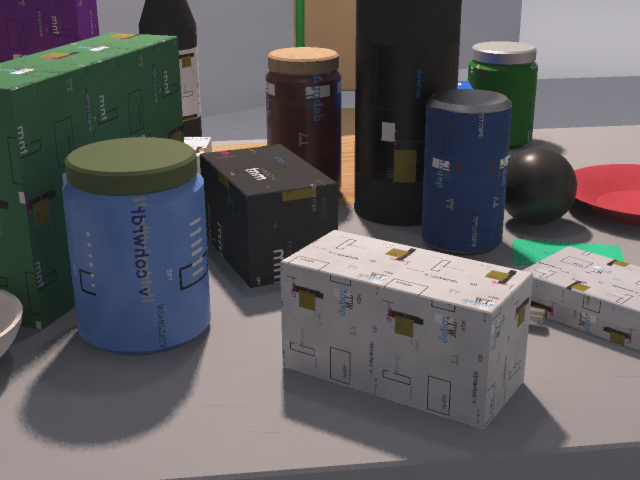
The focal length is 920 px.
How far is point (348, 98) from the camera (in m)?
5.116
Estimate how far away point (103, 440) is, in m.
0.497
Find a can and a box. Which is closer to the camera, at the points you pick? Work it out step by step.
Can: pixel (465, 170), depth: about 70.5 cm
Box: pixel (61, 121), depth: about 60.8 cm
Depths: 60.8 < 70.5
Closer: box
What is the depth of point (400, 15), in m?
0.732
